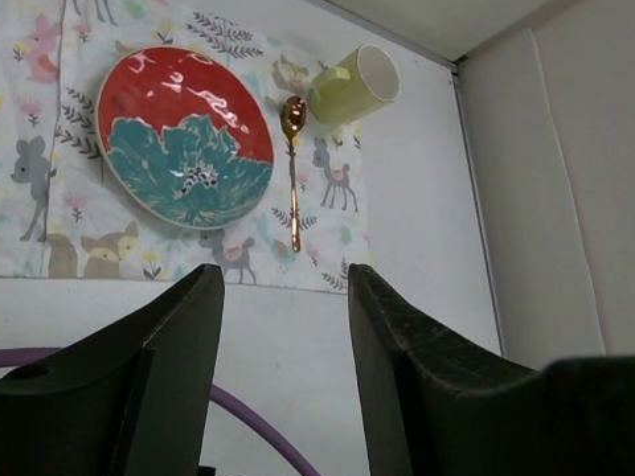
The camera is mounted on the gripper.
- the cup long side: 5.0 in.
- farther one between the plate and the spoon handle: The spoon handle.
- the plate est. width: 8.3 in.
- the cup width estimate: 3.0 in.
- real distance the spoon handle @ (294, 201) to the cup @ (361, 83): 6.7 in.
